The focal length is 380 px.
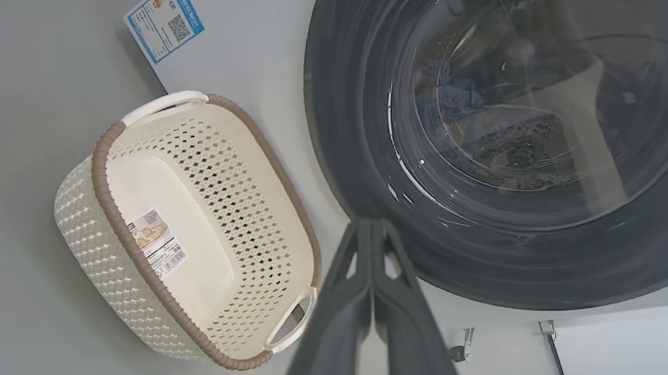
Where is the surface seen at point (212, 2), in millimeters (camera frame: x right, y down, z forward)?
(-126, -192, 388)

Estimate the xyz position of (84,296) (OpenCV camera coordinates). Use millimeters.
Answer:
(-255, 111, 409)

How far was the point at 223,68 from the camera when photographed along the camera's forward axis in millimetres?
432

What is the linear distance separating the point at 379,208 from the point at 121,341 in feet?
1.029

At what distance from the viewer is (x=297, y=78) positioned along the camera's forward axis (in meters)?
0.412

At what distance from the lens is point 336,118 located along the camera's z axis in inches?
15.47

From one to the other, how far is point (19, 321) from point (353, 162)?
0.345 meters

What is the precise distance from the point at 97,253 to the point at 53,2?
332mm

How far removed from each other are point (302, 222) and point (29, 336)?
0.288m

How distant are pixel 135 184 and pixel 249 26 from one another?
234mm

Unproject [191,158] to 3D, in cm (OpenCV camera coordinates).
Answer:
(-18.1, -3.8, 49.7)

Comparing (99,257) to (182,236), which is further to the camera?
(182,236)

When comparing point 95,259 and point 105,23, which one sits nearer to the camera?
point 95,259

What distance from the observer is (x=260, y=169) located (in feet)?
1.598

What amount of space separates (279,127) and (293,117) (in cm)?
2.6

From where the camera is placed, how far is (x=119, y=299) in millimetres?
363

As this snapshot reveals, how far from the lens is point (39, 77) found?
42.1 centimetres

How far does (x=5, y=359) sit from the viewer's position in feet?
1.132

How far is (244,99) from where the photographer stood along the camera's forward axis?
0.449 m

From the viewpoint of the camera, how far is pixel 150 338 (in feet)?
1.261

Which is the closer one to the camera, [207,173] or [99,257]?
[99,257]
